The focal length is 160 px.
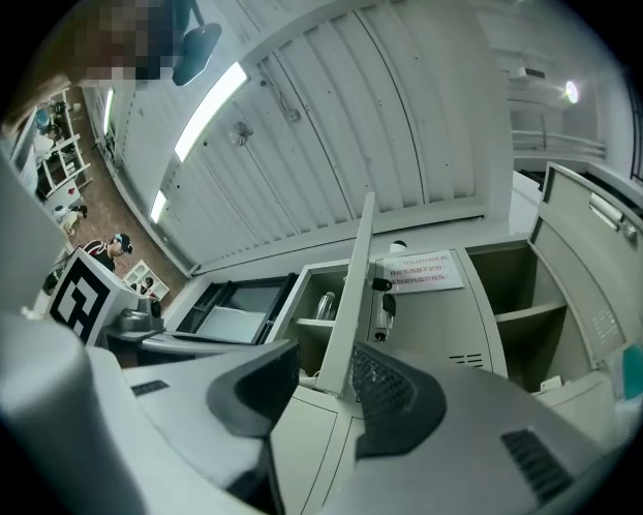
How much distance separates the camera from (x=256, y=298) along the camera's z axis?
7.387ft

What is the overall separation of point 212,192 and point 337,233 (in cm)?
191.1

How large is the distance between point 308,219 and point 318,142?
84.0cm

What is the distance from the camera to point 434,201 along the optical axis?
1.245 meters

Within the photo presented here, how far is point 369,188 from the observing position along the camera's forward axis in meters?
1.383

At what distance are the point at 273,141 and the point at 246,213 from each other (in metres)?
1.052

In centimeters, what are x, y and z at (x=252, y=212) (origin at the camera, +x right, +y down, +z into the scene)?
(-92.4, -60.8, 197.3)

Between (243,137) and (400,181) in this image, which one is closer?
(243,137)

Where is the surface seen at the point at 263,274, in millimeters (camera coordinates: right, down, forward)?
(-916, 265, 2359)

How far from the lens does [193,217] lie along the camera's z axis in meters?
2.441

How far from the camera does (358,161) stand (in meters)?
1.256

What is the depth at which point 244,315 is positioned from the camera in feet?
6.513

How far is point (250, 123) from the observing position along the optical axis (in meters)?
1.216

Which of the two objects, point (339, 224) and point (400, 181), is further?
point (339, 224)

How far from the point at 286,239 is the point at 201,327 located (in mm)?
2216

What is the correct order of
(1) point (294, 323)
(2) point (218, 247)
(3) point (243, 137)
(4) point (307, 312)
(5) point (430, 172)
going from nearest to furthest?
(1) point (294, 323)
(4) point (307, 312)
(3) point (243, 137)
(5) point (430, 172)
(2) point (218, 247)

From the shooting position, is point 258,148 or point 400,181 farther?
point 258,148

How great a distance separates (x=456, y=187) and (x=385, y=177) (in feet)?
2.218

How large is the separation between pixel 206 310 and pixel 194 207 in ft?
6.110

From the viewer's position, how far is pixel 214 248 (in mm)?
2895

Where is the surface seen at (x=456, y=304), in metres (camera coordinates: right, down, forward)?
(0.310, 0.106, 0.284)

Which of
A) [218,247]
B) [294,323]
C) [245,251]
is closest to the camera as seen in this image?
[294,323]

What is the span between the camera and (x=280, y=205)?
1778 millimetres
